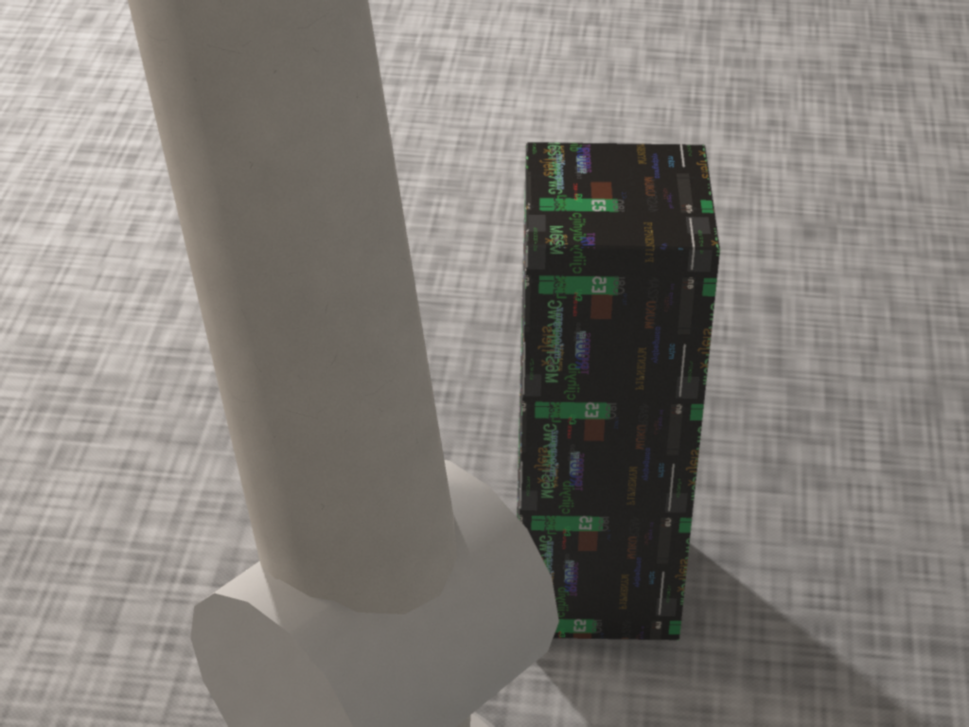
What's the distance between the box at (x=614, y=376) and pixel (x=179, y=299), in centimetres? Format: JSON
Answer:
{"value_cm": 36.1}
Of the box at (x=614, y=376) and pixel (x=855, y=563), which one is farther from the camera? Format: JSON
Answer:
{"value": "pixel (x=855, y=563)"}
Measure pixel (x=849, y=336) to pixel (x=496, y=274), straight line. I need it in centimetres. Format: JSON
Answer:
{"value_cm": 19.5}
